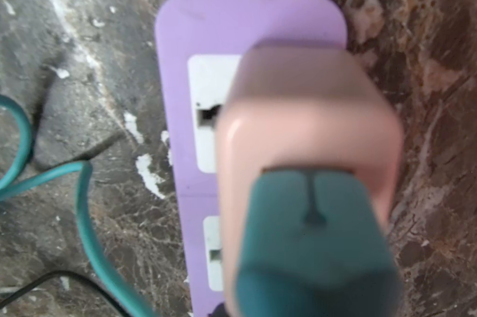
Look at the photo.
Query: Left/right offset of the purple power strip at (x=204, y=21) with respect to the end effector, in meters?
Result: Left 0.020 meters.
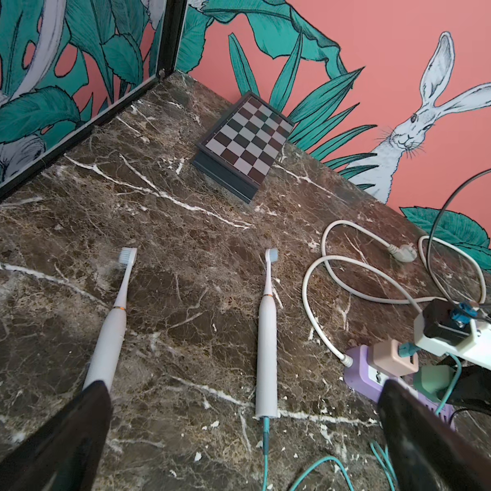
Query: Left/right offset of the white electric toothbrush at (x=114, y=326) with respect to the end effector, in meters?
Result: Left 0.130 meters.
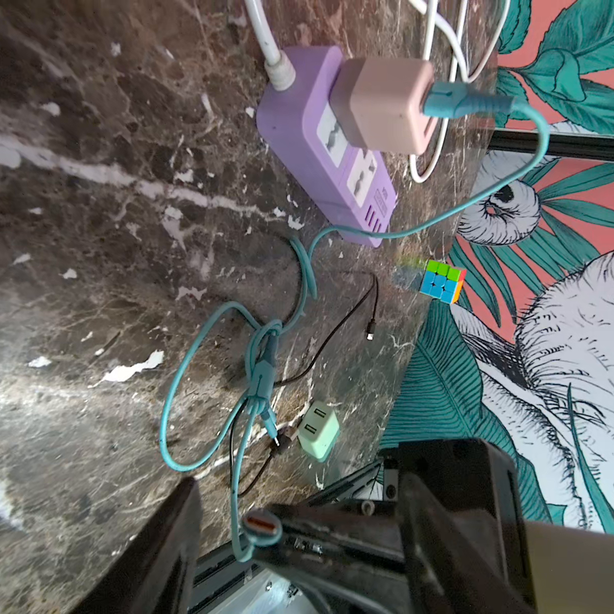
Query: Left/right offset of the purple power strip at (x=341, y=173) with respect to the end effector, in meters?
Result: Right 0.028 meters.
